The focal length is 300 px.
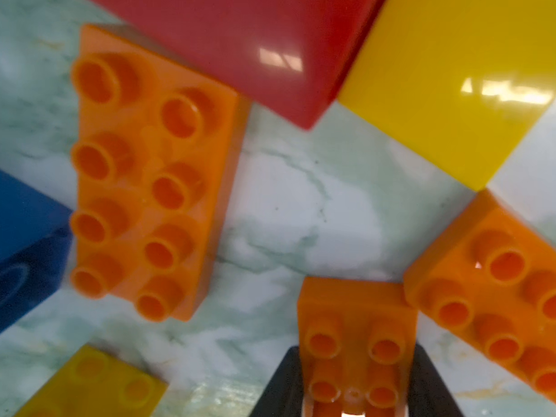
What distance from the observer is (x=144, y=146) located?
72mm

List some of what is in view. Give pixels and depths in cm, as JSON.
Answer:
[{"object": "neighbour orange brick", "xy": [535, 311], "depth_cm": 6.1}, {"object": "small orange brick", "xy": [354, 381], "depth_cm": 8.5}]

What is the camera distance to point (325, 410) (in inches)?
3.53

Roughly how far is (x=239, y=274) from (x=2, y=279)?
0.058 meters

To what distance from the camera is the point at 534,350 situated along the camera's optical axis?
65 millimetres

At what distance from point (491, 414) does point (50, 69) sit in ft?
0.511

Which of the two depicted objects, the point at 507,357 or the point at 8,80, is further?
the point at 8,80

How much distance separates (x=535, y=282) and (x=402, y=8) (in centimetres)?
6.1

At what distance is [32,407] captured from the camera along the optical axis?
112 mm

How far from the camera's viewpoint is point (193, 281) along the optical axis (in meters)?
0.085

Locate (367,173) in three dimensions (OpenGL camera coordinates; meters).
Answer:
(0.022, 0.008, -0.070)

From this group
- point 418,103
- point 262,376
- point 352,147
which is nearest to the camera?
point 418,103

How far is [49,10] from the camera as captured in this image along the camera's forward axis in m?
0.077

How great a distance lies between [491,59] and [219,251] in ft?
0.258

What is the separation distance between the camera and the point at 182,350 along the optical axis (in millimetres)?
117

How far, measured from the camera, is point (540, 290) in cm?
5.7

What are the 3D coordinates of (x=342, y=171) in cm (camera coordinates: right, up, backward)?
(1.6, 0.9, -7.2)
